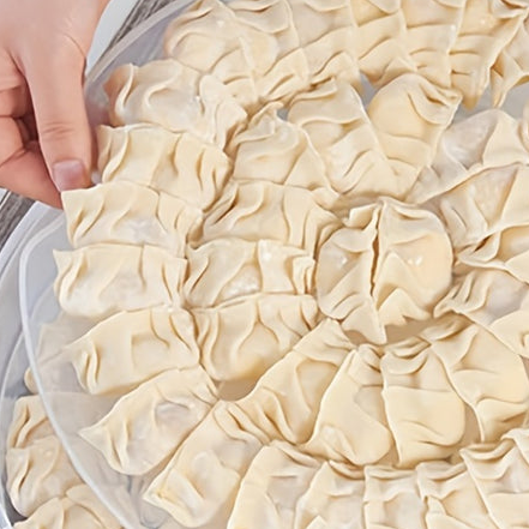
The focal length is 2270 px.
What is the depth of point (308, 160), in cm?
87.8
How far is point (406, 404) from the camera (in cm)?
82.9
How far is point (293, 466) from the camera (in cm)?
82.4
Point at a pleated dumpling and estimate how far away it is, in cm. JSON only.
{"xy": [173, 100], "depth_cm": 88.0}
